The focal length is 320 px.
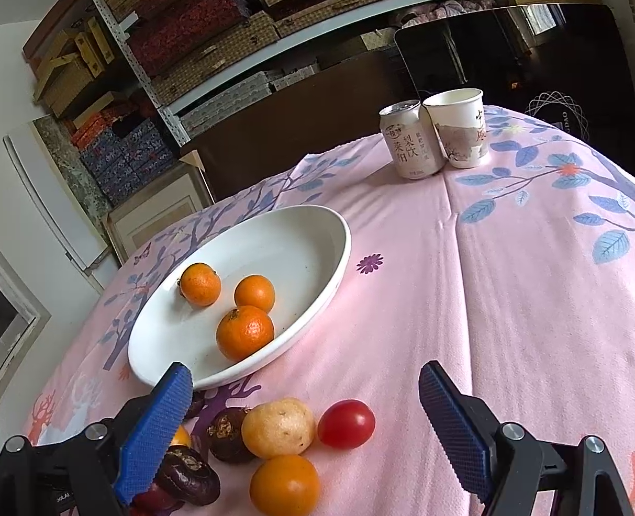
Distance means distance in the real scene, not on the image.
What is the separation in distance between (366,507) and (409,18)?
132.1 centimetres

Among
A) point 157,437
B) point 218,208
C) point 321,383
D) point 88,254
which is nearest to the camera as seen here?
point 157,437

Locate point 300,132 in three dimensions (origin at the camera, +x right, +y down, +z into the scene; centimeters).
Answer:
(-5.8, -46.1, 111.7)

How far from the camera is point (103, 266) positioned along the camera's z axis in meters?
1.363

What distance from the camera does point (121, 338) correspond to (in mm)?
392

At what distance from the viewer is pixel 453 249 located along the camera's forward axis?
250 millimetres

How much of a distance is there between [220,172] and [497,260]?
1.189 meters

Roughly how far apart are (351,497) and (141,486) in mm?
119

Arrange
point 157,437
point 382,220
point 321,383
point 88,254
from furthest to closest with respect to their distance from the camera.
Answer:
point 88,254, point 382,220, point 321,383, point 157,437

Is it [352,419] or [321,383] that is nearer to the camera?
[352,419]

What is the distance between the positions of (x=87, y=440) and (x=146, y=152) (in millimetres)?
1531

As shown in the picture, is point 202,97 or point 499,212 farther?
point 202,97

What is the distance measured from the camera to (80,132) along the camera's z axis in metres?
1.233

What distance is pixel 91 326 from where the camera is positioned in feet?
1.551

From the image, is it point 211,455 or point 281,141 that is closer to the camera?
point 211,455

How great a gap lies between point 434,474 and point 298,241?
0.278 metres

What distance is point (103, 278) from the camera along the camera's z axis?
4.421ft

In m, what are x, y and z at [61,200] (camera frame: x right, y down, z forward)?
(-1.225, -0.304, 1.176)

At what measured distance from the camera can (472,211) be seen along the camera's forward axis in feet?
0.898

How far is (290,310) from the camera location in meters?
0.277

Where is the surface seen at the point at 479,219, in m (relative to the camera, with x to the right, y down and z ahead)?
(0.145, -0.036, 0.261)

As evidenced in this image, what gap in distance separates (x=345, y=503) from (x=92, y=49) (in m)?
1.762

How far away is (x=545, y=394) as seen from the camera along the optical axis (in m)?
0.125
